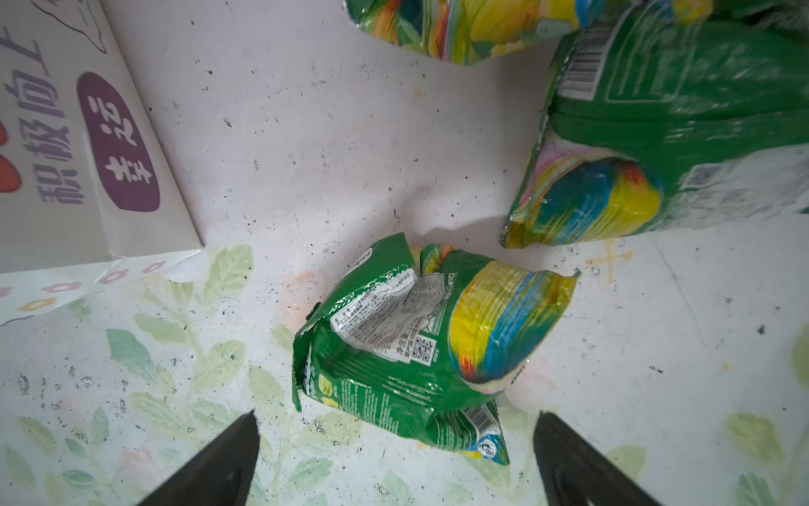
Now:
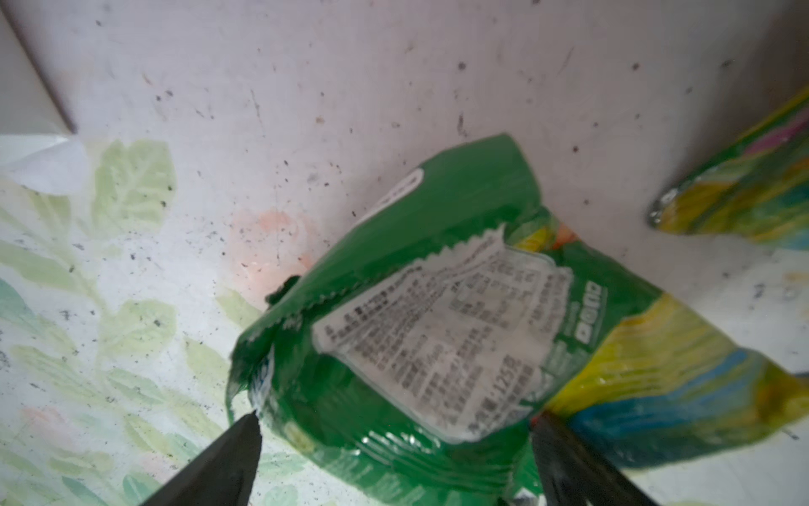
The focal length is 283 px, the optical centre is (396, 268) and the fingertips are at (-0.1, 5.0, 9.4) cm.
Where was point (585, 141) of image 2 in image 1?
[456, 211]
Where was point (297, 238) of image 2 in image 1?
[318, 285]
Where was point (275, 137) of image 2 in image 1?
[306, 233]
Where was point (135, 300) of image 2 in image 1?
[220, 342]
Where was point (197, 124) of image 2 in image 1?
[267, 233]
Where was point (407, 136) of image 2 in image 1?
[370, 222]
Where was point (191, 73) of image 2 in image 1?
[266, 210]
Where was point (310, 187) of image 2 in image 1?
[324, 255]
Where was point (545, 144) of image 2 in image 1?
[437, 215]
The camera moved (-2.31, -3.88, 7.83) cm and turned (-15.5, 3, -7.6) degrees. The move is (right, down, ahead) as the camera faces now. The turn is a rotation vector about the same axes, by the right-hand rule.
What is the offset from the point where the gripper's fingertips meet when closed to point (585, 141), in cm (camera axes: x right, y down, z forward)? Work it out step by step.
Same point in image 1: (456, 211)
Lens distortion: small
Without the rotation = (456, 211) rotated by (15.5, -3, 7.6) degrees = (458, 135)
Disparity in x = 458 − 585 = -127 px
Pixels from centre = 458 − 396 = 62 px
Depth = (focal length × move right − pixels from centre × move ahead) / disparity = (283 × (-2.31) − 62 × 7.83) / (-127) = (-653.73 − 485.46) / (-127) = -1139.19 / (-127) = 9.0 cm
Right of the camera ≈ 6.0 cm
Down from the camera ≈ -3.8 cm
From the fingertips = (right, down, depth) − fingertips = (6.0, -3.8, 9.0) − (-0.1, 5.0, 9.4) = (6.1, -8.8, -0.4) cm
Would closing now pinch that exact spot? no
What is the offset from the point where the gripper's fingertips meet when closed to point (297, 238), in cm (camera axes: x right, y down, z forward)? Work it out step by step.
Same point in image 1: (318, 285)
Lens distortion: small, but non-square pixels can throw off triangulation
Depth ≈ 11.3 cm
Right of the camera = (x − centre x) × depth / focal length = (297 − 396) × 11.3 / 283 = -4.0 cm
Down from the camera = (y − centre y) × depth / focal length = (238 − 268) × 11.3 / 283 = -1.2 cm
From the fingertips = (right, down, depth) − fingertips = (-4.0, -1.2, 11.3) − (-0.1, 5.0, 9.4) = (-3.9, -6.2, 1.9) cm
Would closing now pinch that exact spot? no
